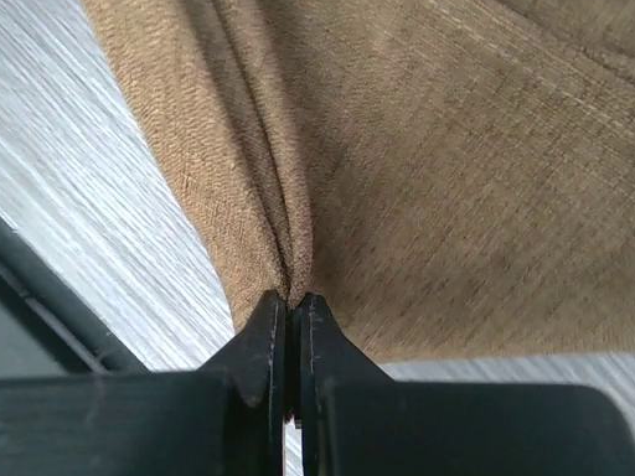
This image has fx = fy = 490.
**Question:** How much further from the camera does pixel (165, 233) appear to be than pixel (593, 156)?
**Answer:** about 0.052 m

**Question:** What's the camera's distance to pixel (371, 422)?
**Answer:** about 0.032 m

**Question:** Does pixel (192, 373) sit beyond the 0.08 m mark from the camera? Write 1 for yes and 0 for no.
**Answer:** 0

